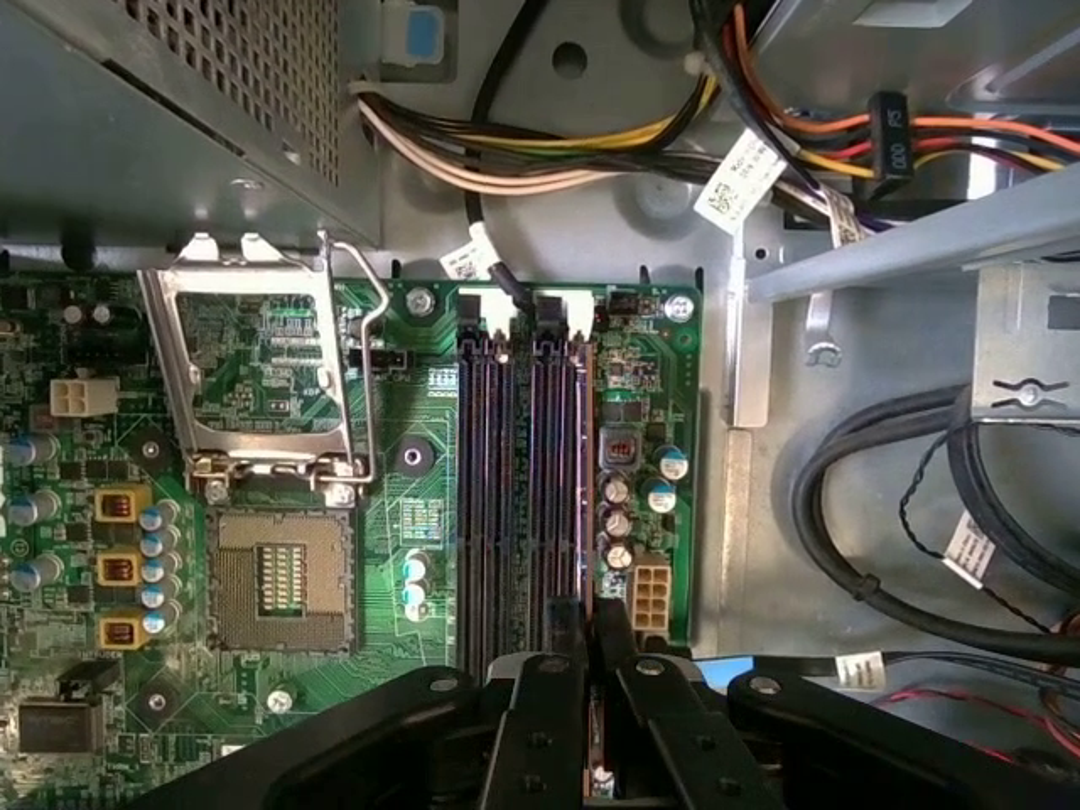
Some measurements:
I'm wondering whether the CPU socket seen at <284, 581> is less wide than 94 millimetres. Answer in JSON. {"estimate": true}
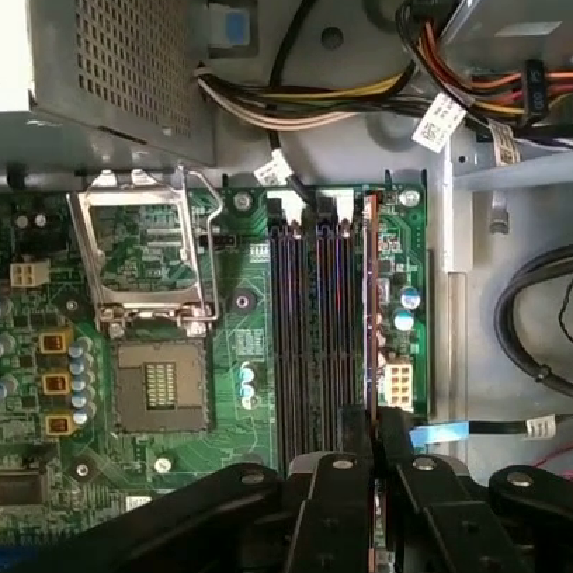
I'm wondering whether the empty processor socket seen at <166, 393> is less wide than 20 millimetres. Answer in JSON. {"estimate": false}
